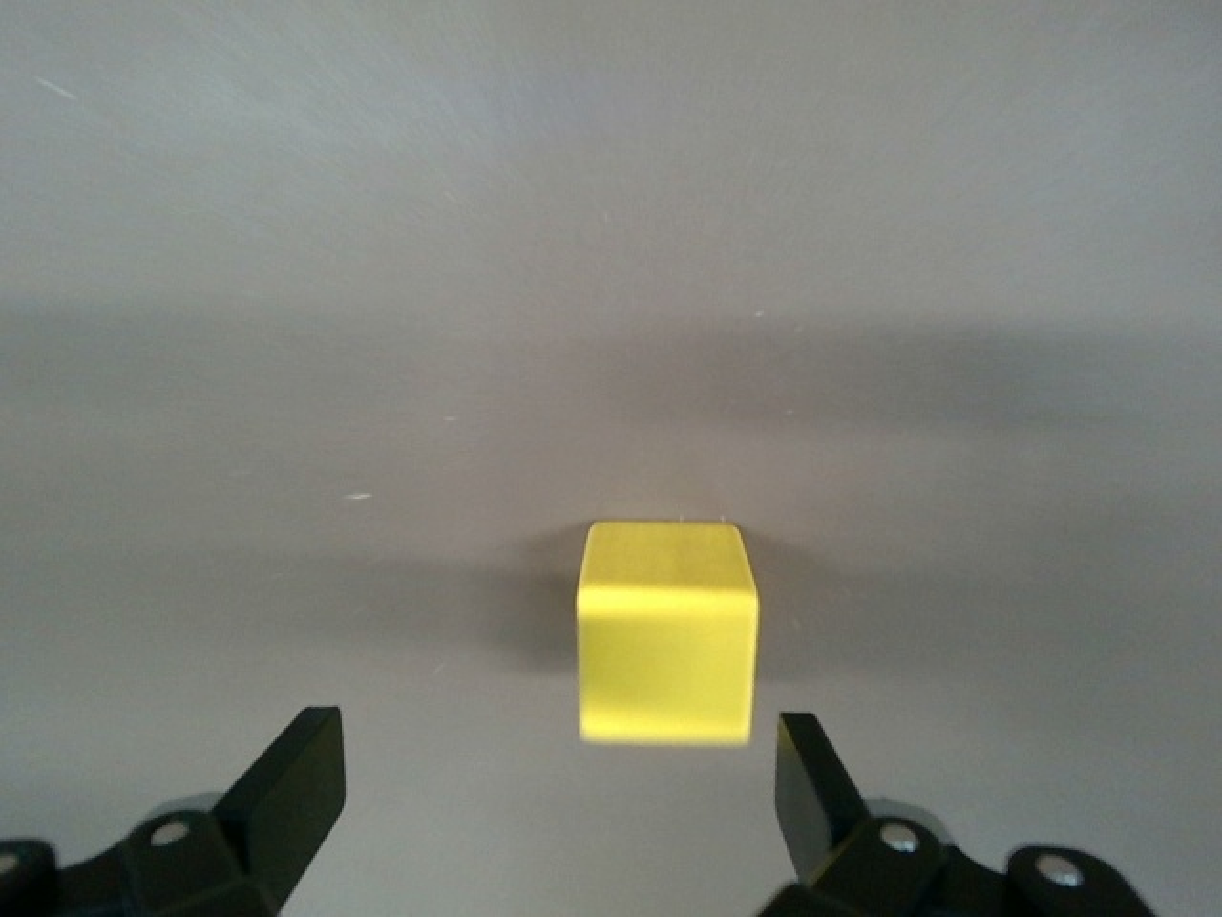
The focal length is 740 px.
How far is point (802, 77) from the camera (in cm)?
19.9
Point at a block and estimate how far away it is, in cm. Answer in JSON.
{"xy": [665, 633], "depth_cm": 19.7}
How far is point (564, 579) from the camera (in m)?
0.249
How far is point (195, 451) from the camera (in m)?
0.240
